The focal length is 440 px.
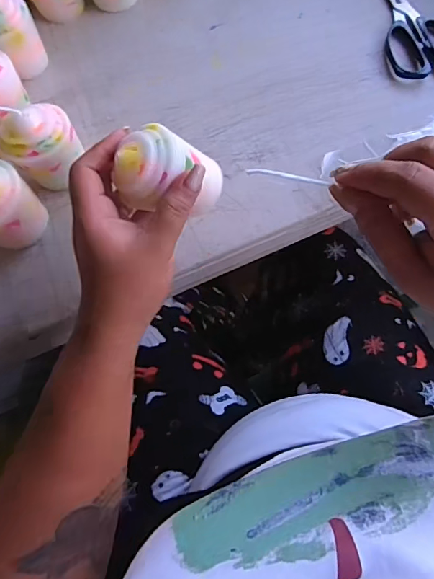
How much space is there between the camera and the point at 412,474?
9.24 inches

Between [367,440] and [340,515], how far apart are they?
5.0 cm

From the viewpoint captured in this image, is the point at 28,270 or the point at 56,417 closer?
the point at 56,417

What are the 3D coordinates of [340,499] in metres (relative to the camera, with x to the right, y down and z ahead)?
(0.064, 0.105, 0.236)

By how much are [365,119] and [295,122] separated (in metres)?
0.069

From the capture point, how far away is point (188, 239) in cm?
37.7

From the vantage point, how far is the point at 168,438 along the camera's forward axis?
47.2 cm

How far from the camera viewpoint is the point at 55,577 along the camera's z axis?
0.297 m

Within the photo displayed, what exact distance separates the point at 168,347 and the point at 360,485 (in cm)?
33.1

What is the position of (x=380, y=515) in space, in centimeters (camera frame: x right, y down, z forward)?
(7.9, 10.6, 21.9)

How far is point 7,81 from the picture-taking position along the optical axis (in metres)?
0.379

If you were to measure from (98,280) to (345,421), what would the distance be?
236mm

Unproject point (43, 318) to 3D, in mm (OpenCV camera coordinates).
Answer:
(-136, 20, 372)

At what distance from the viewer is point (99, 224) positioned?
27.5 centimetres

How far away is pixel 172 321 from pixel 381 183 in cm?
42.7

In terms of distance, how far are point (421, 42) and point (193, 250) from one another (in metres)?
0.315

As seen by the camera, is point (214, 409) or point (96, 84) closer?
point (96, 84)

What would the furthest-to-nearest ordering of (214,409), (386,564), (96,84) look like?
(214,409)
(96,84)
(386,564)

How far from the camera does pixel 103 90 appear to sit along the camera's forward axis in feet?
1.385

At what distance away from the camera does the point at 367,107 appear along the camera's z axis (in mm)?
392

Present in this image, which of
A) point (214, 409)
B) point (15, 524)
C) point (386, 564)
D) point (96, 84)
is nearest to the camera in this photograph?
point (386, 564)

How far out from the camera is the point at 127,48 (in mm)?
434
